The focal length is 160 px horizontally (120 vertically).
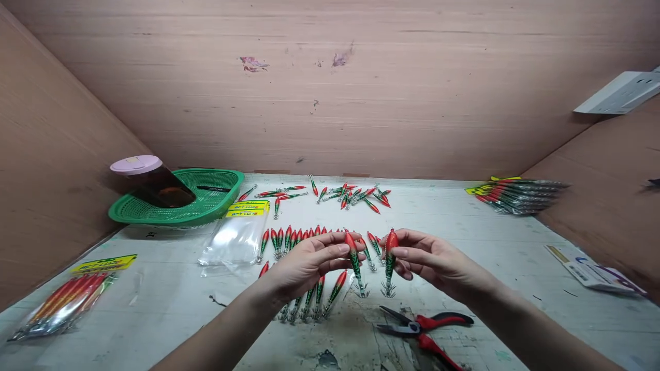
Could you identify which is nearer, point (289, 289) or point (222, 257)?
point (289, 289)

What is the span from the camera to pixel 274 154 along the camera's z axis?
50.2 centimetres

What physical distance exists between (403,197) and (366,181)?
0.146m

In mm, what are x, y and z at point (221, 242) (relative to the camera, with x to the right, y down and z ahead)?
(-256, 177, 375)

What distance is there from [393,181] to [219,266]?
58.7 centimetres

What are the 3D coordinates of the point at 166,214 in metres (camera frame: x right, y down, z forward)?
(-0.486, 0.116, 0.467)

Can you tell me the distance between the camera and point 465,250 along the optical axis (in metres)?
0.408

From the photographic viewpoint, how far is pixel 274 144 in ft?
1.537

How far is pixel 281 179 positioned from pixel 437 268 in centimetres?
53.0

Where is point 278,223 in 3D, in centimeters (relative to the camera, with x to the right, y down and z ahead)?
(-14.8, 14.3, 45.6)

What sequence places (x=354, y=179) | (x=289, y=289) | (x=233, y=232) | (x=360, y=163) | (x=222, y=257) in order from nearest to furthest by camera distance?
(x=289, y=289)
(x=222, y=257)
(x=233, y=232)
(x=360, y=163)
(x=354, y=179)

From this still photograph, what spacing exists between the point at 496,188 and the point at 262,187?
2.613ft

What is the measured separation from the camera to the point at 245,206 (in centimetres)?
47.6

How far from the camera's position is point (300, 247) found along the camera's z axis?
22.5 cm

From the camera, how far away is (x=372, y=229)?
45.1 centimetres

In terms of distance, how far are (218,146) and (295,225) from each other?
384mm

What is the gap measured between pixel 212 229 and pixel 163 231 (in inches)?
5.25

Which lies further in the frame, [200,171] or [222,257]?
[200,171]

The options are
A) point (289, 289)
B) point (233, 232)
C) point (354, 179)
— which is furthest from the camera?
point (354, 179)

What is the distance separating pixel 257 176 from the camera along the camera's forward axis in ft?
1.926

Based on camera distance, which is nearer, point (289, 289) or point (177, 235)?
point (289, 289)

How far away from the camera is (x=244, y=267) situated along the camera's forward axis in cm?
34.3

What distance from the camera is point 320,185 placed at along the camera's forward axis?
59.9 cm
